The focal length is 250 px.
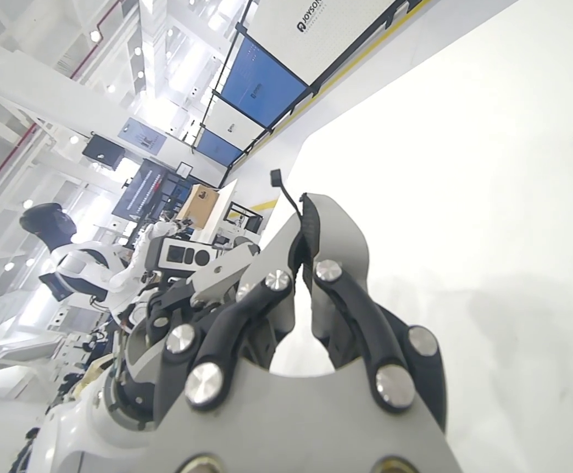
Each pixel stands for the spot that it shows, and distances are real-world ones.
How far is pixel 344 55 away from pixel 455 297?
9.090ft

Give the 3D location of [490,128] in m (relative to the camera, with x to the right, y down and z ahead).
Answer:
(0.206, -0.109, 0.208)

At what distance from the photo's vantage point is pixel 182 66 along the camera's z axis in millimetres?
4776

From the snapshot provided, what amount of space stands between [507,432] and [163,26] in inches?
245.22

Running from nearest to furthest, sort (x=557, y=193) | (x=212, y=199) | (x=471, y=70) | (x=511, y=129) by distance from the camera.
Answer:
(x=557, y=193) < (x=511, y=129) < (x=471, y=70) < (x=212, y=199)

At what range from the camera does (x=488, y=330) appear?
167mm

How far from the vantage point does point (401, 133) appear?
0.323 m

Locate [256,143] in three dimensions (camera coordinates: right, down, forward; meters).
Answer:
(-0.491, -1.628, 4.185)

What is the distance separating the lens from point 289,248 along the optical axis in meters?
0.108

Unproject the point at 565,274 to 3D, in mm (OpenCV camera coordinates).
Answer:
(182, 26, 138)

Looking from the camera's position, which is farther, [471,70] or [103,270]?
[103,270]

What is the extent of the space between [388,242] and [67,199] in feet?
19.219

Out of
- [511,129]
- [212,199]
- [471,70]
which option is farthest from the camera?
[212,199]

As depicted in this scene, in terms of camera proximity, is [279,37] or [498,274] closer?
[498,274]

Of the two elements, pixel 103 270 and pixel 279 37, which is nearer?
pixel 103 270

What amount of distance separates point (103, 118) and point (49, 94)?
1.791 feet

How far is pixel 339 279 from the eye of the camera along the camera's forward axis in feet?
0.277

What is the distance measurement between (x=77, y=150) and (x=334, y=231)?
5777 mm

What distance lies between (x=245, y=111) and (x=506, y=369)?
12.666 ft

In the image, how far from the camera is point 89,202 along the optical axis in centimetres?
476.4

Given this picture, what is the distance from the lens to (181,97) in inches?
193.81

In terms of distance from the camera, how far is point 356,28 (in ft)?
6.327

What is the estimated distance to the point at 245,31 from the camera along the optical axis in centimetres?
237.5
